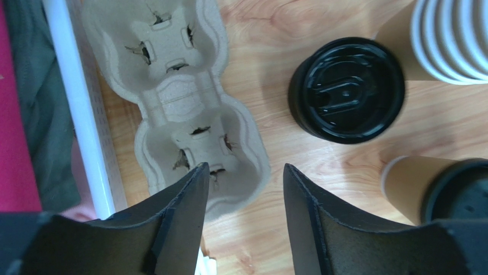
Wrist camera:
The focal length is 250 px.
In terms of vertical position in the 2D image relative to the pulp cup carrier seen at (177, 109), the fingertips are further down.
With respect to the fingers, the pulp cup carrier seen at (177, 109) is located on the left.
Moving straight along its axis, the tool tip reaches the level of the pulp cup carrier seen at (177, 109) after 68 mm.
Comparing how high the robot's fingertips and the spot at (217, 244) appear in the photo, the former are higher.
